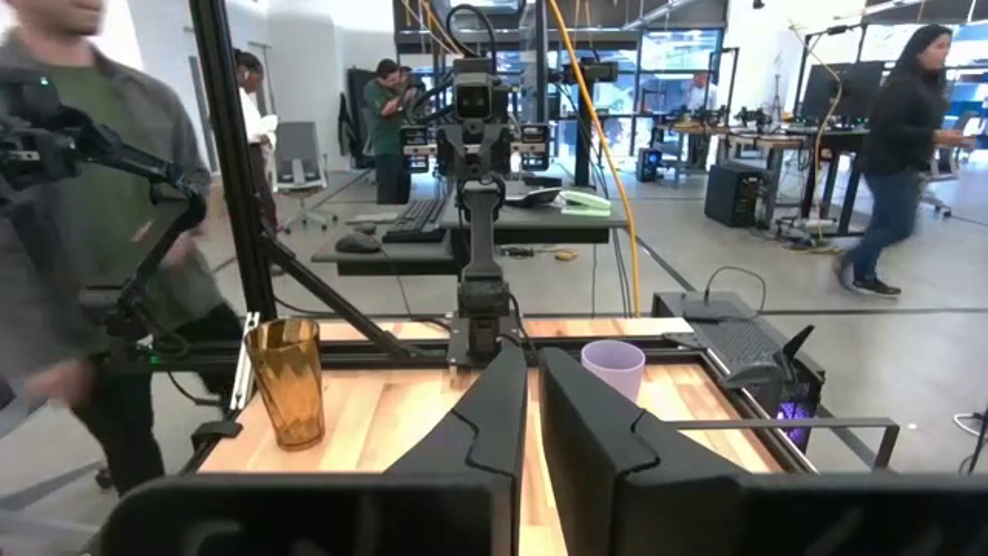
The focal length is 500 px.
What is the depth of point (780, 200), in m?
4.971
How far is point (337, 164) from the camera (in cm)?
555.3
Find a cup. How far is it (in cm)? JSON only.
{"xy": [283, 340], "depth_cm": 64.4}
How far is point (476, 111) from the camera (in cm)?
61.0
